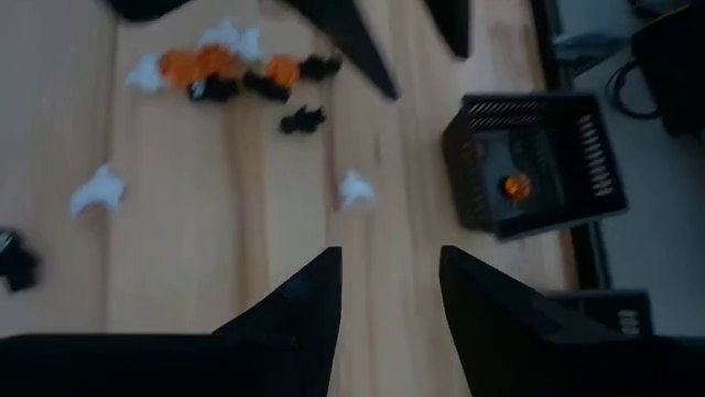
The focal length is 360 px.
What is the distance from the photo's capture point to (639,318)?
0.981 feet

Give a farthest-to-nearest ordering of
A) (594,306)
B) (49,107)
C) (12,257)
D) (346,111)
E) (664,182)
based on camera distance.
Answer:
(664,182), (594,306), (346,111), (49,107), (12,257)

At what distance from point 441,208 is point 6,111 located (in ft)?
0.979

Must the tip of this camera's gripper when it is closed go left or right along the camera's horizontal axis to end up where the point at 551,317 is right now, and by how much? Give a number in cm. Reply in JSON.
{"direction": "right", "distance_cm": 2.5}

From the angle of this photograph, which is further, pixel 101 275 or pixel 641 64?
pixel 641 64

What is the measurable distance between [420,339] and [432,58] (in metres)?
0.244

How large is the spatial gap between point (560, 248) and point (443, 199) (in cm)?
13.5

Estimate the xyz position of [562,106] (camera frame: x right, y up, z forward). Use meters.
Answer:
(0.189, 0.085, 0.325)

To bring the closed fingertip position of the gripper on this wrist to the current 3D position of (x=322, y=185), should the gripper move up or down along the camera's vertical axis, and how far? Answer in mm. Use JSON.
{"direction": "up", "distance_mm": 29}

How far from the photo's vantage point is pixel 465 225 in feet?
0.995

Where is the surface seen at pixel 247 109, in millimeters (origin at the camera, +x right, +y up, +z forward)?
(-79, 65, 259)

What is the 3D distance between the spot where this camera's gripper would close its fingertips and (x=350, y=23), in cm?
9.6

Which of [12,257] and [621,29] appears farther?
[621,29]

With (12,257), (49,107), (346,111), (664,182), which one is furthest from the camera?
(664,182)

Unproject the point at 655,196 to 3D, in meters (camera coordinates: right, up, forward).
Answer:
(1.452, 0.014, 1.714)

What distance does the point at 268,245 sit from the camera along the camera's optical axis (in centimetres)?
24.6

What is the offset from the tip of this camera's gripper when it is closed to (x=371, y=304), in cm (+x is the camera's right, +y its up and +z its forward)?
(0.1, -5.9, 15.5)

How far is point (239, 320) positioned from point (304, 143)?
0.711 feet

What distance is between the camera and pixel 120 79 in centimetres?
23.3

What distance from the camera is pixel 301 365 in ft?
0.199

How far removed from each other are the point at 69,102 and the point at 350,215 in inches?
7.70

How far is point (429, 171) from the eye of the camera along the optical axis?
30.5cm

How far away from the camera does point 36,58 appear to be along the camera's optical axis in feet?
0.715

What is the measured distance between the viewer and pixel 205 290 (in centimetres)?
22.7

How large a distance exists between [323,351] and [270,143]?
205 millimetres

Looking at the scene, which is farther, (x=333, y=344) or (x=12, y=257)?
(x=12, y=257)

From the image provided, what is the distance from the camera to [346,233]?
0.268 metres
